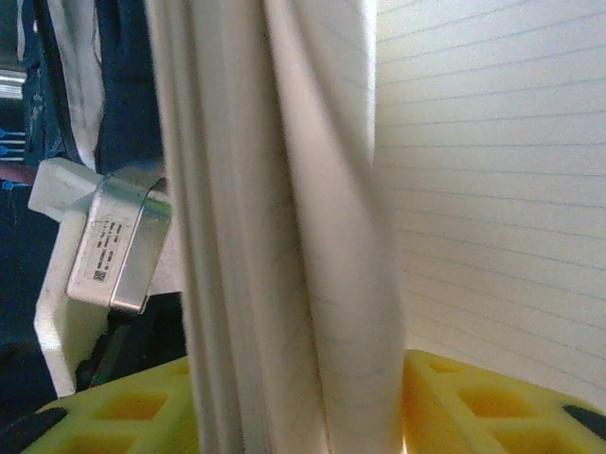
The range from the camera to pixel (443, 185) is 12.8 cm.
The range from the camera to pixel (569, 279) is 10.3 cm.
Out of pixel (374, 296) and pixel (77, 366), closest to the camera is pixel (374, 296).
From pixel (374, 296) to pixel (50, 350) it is 11.7 cm.
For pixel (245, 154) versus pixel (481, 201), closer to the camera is pixel (245, 154).
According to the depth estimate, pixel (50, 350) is 12.4 cm from the camera.
